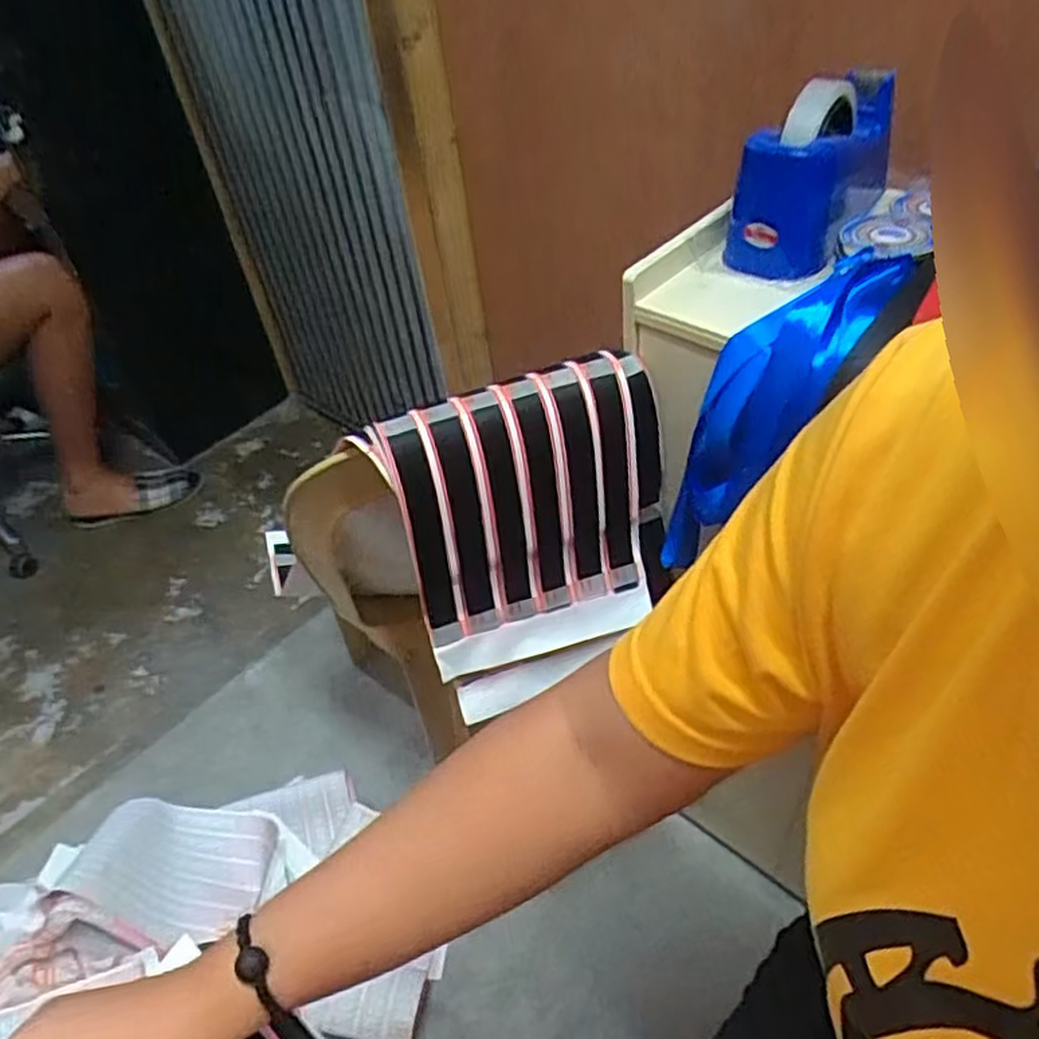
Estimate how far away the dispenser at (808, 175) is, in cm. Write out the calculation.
Opposite edges: (828, 77), (794, 281)
True span: about 18.2 cm
Apparent span = sqrt((828 - 794)^2 + (281 - 77)^2) = 207 px
Focal length: about 780 px
Distance from the camera = focal length * true span / apparent span = 780 * 18.2 / 207 = 68.6 cm
